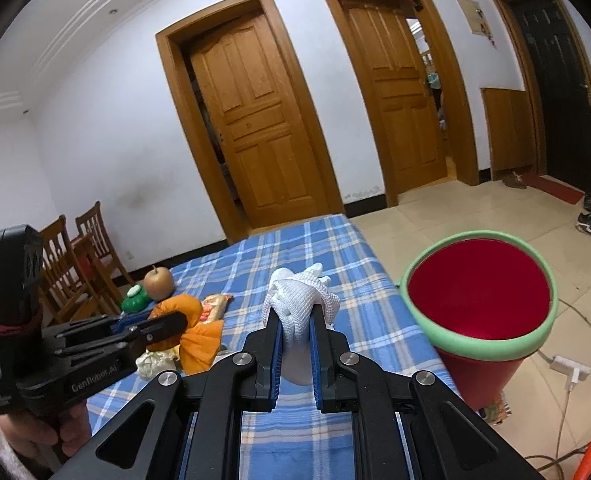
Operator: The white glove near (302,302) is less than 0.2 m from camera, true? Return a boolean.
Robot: True
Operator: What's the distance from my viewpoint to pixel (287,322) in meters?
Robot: 0.10
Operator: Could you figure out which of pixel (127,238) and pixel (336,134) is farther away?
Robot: pixel (127,238)
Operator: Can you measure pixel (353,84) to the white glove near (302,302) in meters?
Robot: 1.81
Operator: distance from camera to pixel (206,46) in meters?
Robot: 1.55
